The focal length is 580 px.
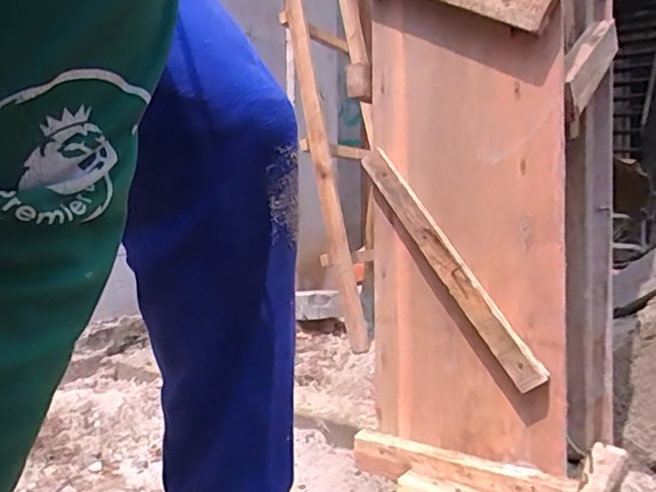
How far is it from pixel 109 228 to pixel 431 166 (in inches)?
31.86

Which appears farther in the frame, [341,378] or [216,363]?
[341,378]

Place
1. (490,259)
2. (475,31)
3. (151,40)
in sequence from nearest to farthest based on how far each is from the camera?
(151,40)
(475,31)
(490,259)

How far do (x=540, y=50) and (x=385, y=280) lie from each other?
429mm

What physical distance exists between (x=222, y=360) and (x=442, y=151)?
63.0 cm

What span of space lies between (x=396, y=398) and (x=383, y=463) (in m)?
0.105

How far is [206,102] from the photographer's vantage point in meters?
0.386

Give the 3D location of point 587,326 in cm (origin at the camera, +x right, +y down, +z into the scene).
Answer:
(46.5, 14.3, 110.6)

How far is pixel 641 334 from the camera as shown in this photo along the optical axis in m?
1.483

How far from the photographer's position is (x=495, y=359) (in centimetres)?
89.0

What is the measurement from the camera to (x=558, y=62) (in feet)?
2.767

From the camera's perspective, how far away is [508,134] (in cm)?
87.3

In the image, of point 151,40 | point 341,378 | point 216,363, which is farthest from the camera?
point 341,378

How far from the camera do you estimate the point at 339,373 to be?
185.6 centimetres

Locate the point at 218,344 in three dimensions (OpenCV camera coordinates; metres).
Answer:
(-0.085, 0.075, 0.441)

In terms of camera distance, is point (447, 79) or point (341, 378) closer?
point (447, 79)

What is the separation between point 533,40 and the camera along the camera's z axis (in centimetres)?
80.2

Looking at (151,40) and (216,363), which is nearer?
(151,40)

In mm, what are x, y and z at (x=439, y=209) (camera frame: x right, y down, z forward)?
(182, -62, 977)

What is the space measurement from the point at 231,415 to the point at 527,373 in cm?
53.5

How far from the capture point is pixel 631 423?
4.396ft

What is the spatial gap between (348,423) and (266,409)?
88.0cm

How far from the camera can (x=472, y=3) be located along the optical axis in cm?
83.9
